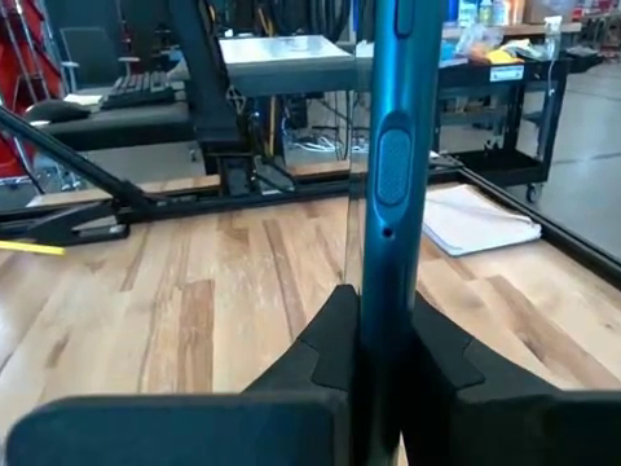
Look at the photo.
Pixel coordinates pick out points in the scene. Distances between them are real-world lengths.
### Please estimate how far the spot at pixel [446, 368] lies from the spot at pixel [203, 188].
About 70.8 cm apart.

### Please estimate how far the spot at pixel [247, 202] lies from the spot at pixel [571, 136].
About 380.3 cm apart.

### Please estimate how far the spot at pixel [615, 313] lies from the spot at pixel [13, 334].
About 59.5 cm apart.

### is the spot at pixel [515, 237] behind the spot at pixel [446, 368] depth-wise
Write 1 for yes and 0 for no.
1

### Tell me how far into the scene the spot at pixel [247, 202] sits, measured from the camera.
About 68.9 cm.

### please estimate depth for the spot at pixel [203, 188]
73.3 cm or so.

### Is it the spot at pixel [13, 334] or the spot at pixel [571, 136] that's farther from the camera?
My answer is the spot at pixel [571, 136].

